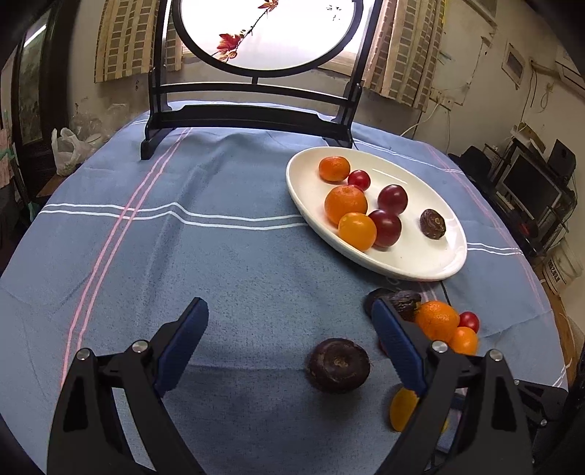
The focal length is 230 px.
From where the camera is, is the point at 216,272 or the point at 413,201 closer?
the point at 216,272

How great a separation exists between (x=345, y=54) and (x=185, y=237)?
3.579 feet

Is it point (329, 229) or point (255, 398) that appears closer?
point (255, 398)

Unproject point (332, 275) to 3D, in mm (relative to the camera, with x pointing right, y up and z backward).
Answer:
(38, -31, -196)

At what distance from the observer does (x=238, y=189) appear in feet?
0.858

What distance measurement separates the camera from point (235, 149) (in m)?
0.325

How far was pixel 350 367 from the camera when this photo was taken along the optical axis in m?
0.121

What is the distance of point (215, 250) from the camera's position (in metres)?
0.193

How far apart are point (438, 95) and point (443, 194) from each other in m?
0.965

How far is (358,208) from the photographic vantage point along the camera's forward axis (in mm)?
217

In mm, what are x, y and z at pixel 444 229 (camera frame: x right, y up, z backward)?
(207, 15, -250)

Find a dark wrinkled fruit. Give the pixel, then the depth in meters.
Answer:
(338, 365), 0.122 meters

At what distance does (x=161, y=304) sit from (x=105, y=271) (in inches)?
2.77

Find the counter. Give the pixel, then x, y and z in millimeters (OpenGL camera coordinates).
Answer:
[182,255], at (-93, -13, -181)

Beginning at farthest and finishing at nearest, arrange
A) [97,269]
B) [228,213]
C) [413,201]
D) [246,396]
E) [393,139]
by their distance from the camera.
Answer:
[393,139] > [413,201] > [228,213] > [97,269] > [246,396]

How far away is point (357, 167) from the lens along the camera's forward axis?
0.337 metres

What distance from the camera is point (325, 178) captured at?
0.964 ft

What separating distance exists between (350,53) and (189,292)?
1.150m

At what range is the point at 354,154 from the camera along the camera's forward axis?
339mm
